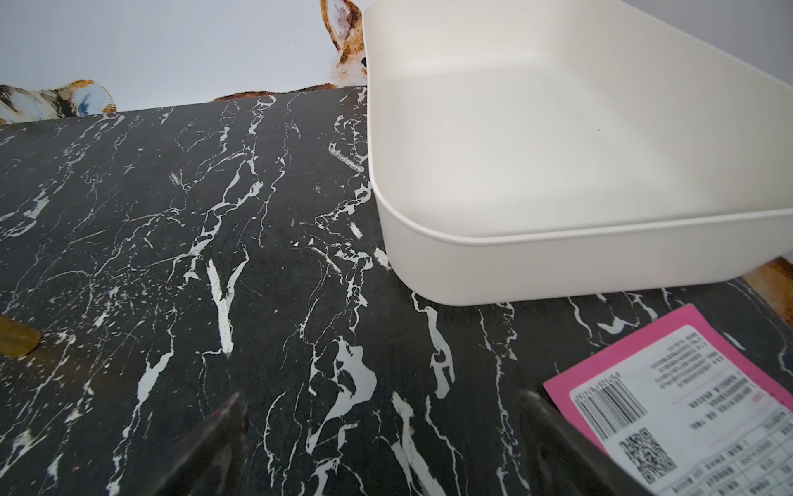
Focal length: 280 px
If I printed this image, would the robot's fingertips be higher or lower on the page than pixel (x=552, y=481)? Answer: higher
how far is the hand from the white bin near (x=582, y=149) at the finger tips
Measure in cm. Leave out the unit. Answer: 29.0
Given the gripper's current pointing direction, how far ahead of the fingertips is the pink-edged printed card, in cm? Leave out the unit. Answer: 3.5
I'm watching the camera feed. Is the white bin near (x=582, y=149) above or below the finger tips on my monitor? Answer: above
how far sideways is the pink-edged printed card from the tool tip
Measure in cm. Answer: right by 14.7
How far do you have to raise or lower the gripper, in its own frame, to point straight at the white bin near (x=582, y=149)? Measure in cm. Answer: up by 5.1
